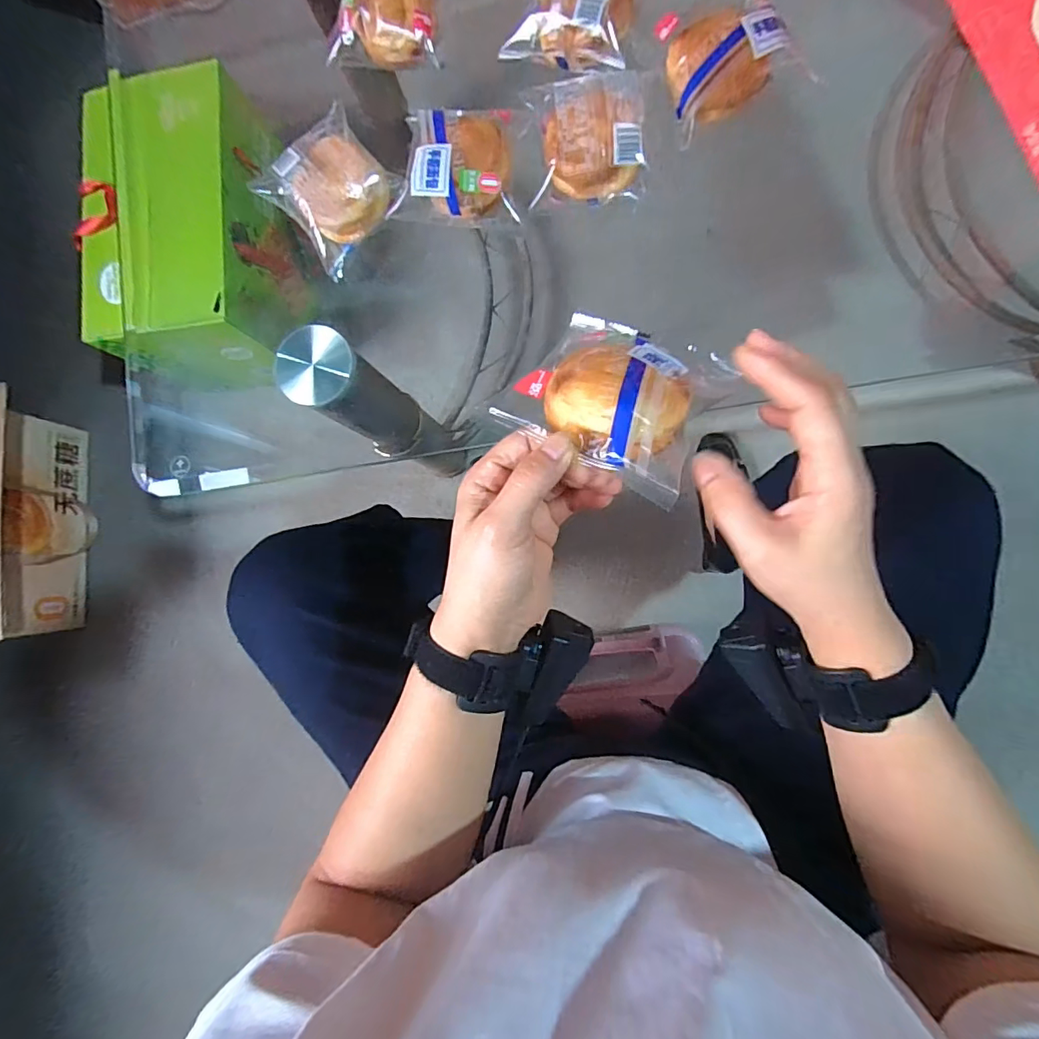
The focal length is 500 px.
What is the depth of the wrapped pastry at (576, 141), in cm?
40.7
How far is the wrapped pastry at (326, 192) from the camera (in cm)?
44.1
